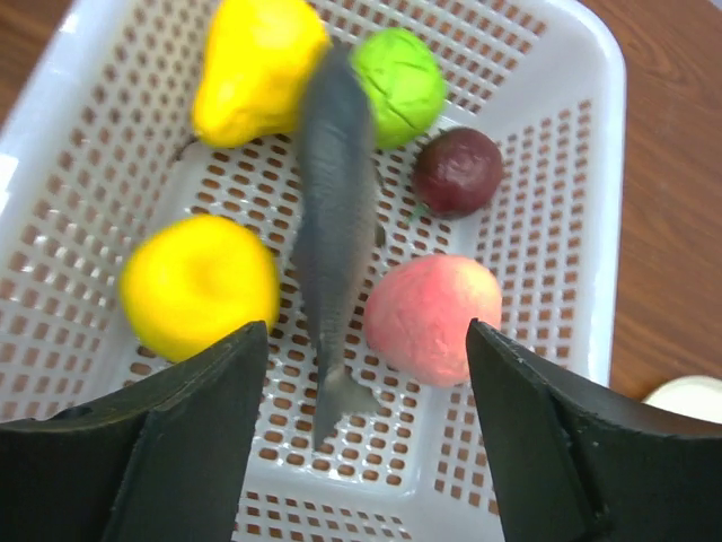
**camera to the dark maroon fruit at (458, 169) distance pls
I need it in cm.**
27.6cm

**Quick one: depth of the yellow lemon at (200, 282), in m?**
0.196m

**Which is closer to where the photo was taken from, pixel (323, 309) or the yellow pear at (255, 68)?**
pixel (323, 309)

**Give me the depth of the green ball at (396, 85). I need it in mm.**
251mm

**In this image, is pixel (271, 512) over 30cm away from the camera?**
no

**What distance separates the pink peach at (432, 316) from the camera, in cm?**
22.3cm

